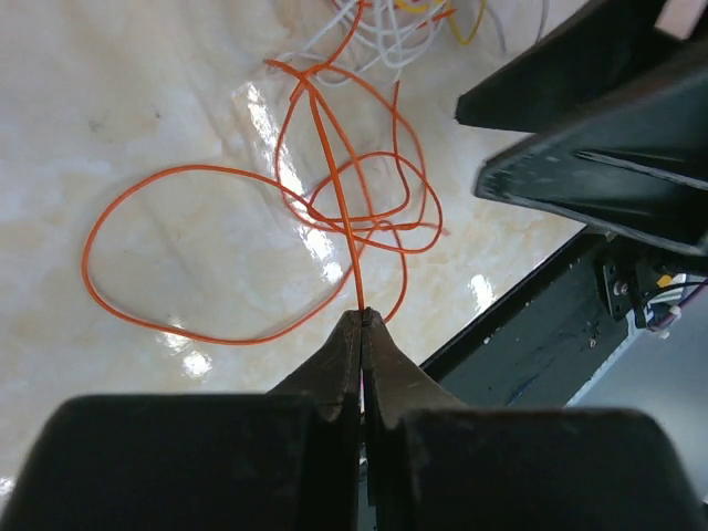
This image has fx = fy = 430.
Guess how far pixel column 687, row 54 is from the lens. [inches] No need to be exact.
5 inches

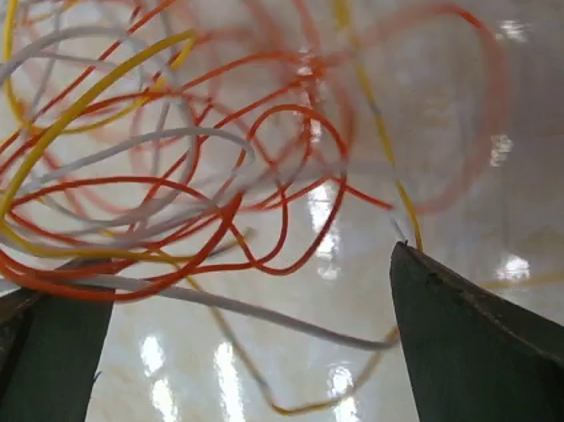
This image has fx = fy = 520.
Guess how far pixel column 179, row 244 is from the lens. [inches] No need to be exact.
10 inches

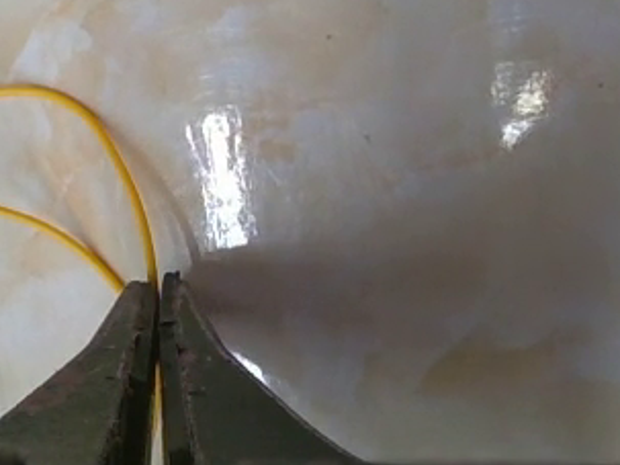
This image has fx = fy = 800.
Guess how far pixel column 176, row 291 is from the lens. [inches] No need to be exact.
5 inches

